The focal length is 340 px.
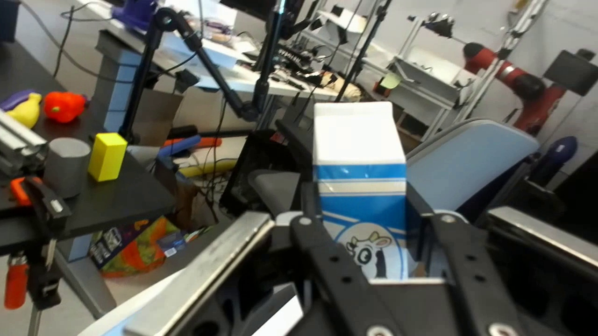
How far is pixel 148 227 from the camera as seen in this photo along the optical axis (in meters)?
1.10

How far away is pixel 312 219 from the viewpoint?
0.417ft

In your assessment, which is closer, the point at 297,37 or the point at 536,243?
the point at 536,243

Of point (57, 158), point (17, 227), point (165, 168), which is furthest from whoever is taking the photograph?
point (165, 168)

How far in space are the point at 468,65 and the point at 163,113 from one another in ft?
5.30

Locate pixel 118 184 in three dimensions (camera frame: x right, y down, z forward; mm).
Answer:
(-264, 23, 503)

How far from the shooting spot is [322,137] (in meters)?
0.17

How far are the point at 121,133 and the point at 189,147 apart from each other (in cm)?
175.8

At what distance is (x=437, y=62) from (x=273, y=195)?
3.718 feet

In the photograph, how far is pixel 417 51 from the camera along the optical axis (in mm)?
1756

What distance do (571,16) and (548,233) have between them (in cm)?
240.0

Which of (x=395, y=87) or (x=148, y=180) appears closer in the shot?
(x=148, y=180)

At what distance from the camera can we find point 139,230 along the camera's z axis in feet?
3.56

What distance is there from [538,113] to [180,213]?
176.2cm

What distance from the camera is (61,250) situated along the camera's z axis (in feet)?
3.47

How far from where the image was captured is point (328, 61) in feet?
6.52

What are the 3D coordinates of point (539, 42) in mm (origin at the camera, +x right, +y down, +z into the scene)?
(1367, -716, 1945)

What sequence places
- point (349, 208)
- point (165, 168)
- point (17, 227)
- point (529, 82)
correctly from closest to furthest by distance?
point (349, 208)
point (17, 227)
point (165, 168)
point (529, 82)

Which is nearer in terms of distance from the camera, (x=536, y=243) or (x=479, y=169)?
(x=536, y=243)

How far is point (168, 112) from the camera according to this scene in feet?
4.12

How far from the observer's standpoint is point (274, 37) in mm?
590

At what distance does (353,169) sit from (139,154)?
123.7cm

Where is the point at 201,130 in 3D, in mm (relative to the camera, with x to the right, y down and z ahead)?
(-721, -277, 2534)
